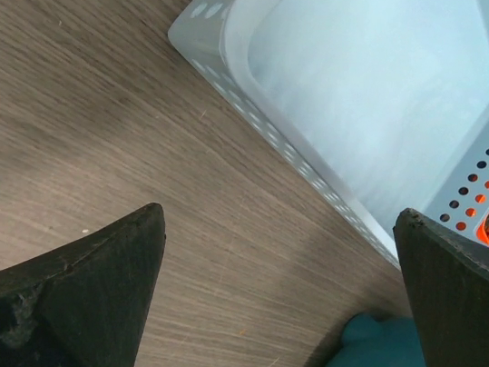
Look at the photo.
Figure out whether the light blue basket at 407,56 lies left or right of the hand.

Right

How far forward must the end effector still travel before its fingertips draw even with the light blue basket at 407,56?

153 millimetres

